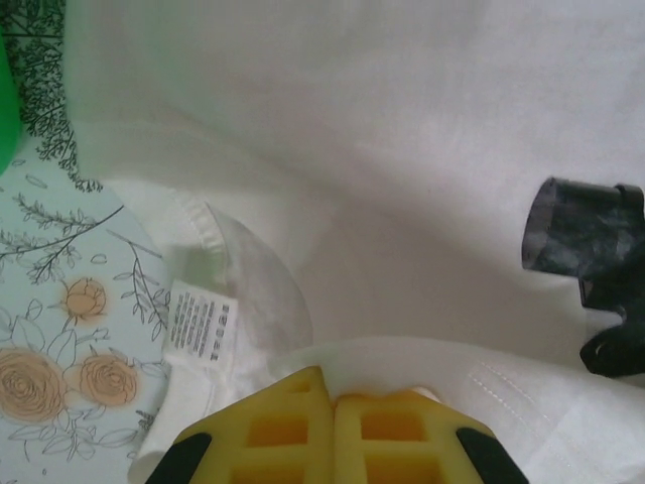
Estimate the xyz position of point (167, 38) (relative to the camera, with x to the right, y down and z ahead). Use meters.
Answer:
(-0.056, -0.072, 0.138)

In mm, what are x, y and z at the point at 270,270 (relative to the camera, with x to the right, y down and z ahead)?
(-22, 11, 157)

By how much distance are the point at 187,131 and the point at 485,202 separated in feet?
0.38

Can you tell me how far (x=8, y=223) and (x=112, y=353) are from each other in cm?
6.9

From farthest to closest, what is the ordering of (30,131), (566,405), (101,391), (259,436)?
1. (101,391)
2. (30,131)
3. (566,405)
4. (259,436)

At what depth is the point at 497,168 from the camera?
0.14 metres

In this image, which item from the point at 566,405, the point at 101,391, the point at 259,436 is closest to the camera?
the point at 259,436

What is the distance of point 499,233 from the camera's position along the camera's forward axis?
149mm

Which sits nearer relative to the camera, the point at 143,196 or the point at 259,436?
the point at 259,436

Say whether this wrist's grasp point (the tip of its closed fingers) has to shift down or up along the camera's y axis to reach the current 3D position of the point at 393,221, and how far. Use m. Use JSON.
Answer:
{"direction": "up", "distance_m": 0.043}

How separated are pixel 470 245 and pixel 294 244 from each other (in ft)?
0.22

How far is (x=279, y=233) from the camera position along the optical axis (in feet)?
0.51

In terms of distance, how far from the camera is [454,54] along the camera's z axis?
0.14 metres

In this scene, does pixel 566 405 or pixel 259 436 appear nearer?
pixel 259 436

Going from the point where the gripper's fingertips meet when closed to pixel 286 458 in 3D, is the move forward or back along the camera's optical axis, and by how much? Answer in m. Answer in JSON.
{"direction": "back", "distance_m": 0.036}

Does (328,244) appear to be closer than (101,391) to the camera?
Yes

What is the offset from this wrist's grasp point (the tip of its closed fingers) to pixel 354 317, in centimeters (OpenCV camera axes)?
(1.0, -0.4, 6.5)

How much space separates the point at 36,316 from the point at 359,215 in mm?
148

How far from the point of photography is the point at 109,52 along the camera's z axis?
0.463 feet

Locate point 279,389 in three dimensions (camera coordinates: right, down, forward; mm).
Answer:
(-9, 29, 78)

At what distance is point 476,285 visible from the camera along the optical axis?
0.508 feet

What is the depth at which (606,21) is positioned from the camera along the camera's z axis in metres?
0.13

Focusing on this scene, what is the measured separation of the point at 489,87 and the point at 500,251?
0.199 ft

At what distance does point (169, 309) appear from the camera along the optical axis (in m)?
0.16

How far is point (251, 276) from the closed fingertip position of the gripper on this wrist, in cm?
7.3

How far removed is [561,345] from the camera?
155 mm
